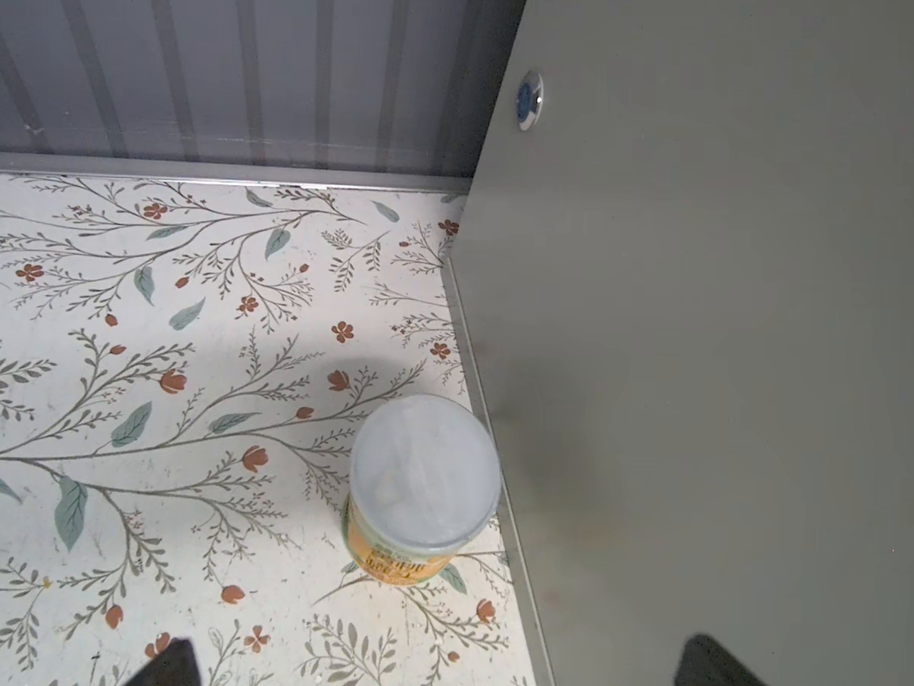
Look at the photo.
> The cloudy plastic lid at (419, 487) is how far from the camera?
Approx. 24.4 centimeters
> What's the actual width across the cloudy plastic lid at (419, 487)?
Approx. 7.2 centimeters
